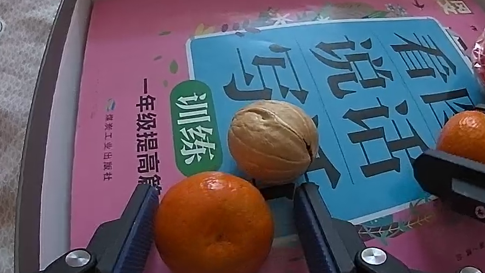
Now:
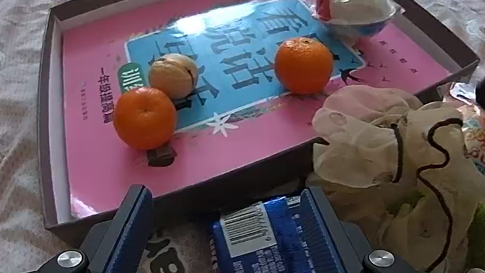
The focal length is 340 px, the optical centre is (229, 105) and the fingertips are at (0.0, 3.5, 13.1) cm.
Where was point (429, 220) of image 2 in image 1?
out of view
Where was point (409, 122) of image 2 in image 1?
out of view
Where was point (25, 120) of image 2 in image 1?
[12, 151]
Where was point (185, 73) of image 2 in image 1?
[301, 150]
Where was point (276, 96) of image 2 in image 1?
[422, 201]
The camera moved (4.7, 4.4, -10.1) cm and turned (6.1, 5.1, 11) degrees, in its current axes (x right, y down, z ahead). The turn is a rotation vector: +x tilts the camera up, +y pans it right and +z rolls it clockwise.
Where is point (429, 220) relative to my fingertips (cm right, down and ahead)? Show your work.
Same point in image 1: out of view, so can't triangulate
Depth by eye ≈ 11.8 cm
Right of the camera ≈ 8.4 cm
Down from the camera ≈ 4.8 cm
From the fingertips = (right, down, depth) − fingertips = (8.4, 4.8, 11.8) − (0.0, 3.5, 13.1) = (8.4, 1.3, -1.3) cm
Would the fingertips close on that exact spot? no
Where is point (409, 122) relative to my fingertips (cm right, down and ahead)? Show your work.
Same point in image 1: out of view, so can't triangulate
Depth by eye ≈ 12.9 cm
Right of the camera ≈ 7.6 cm
Down from the camera ≈ 0.7 cm
From the fingertips = (right, down, depth) − fingertips = (7.6, 0.7, 12.9) − (0.0, 3.5, 13.1) = (7.6, -2.8, -0.2) cm
Would the fingertips close on that exact spot? no
